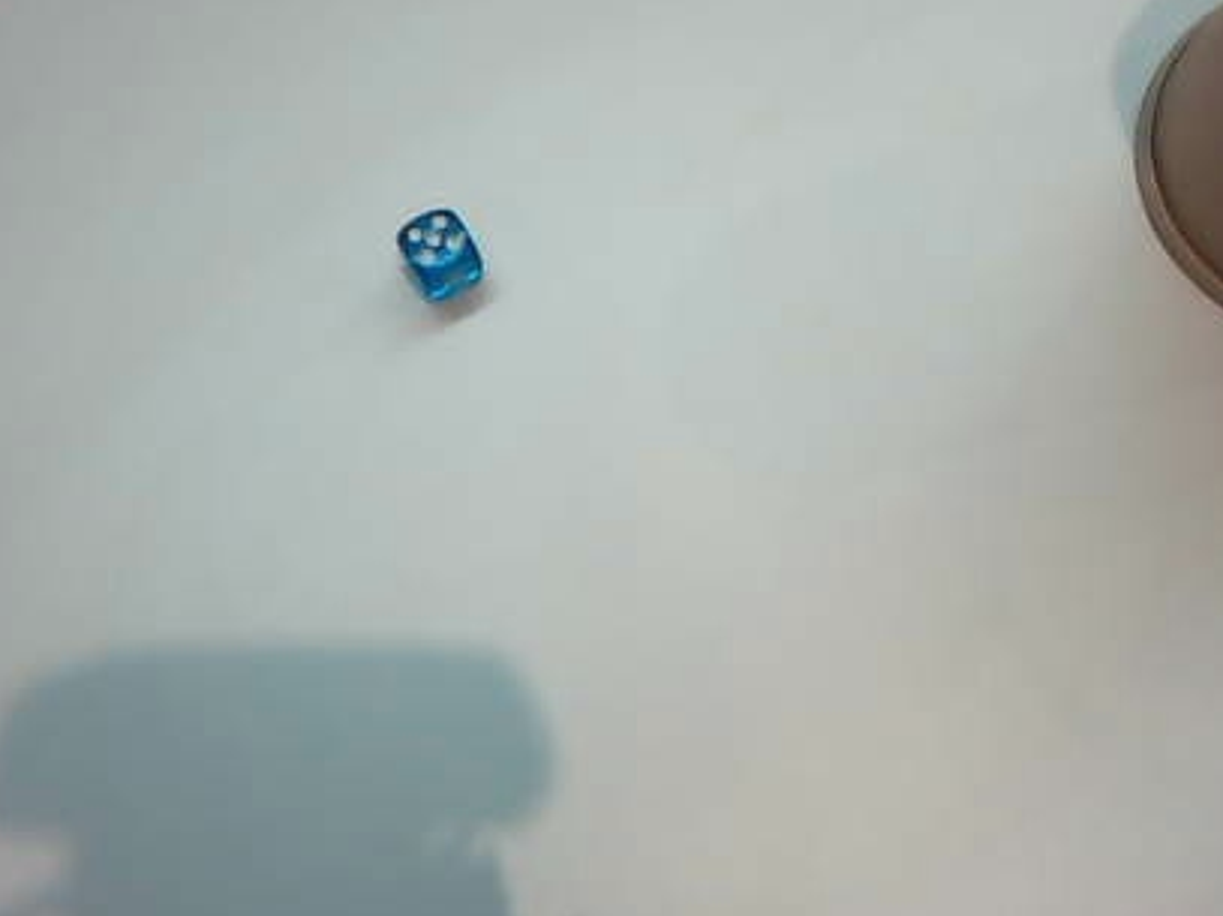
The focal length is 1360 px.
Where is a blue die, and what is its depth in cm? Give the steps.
Location: (440, 253)
Opposite edges: (421, 215), (460, 292)
Size in the image = √((460 − 421)² + (292 − 215)²) = 86 px
Actual size ≈ 1.5 cm
Distance from the camera = focal length × actual size / size in the image = 1360 × 1.5 / 86 = 23.7 cm
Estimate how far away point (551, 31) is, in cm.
26.1
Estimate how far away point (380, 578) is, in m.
0.231
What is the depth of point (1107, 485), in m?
0.240
